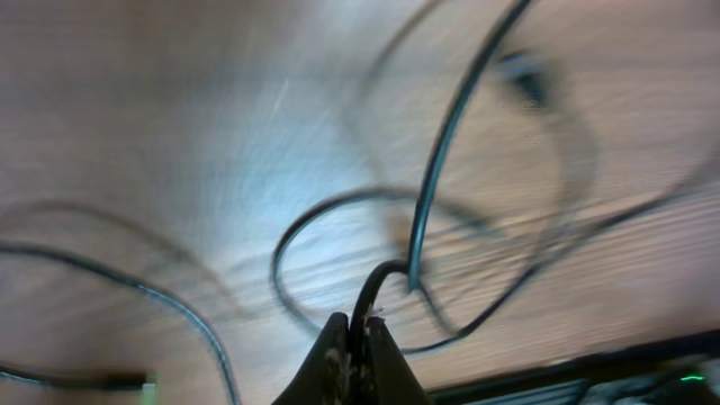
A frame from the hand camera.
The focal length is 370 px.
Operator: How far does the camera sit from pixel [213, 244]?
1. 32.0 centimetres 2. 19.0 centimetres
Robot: 2. 19.0 centimetres
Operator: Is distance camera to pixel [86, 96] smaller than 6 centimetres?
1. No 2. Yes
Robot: 1. No
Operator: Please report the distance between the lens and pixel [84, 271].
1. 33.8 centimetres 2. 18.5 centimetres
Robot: 2. 18.5 centimetres
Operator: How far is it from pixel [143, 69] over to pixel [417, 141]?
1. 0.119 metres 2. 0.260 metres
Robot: 1. 0.119 metres
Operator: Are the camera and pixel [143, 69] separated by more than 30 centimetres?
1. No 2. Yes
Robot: 1. No
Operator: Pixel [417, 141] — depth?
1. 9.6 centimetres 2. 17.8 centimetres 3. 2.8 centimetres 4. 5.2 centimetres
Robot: 2. 17.8 centimetres
